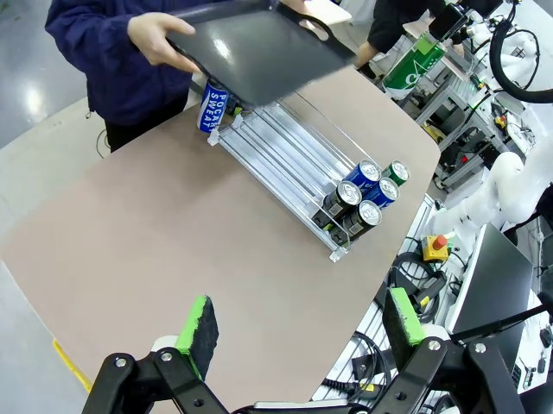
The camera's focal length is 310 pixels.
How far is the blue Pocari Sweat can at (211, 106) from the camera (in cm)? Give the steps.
Real span ≈ 4.9 cm
Edge pixels: (201, 104), (224, 110)
Span in pixels = sqrt((224 - 201)^2 + (110 - 104)^2) = 24 px
Distance = focal length * real span / span in pixels = 310 * 4.9 / 24 = 63.3 cm
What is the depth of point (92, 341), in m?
0.406
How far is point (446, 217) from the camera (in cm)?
96.6
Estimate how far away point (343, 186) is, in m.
0.571
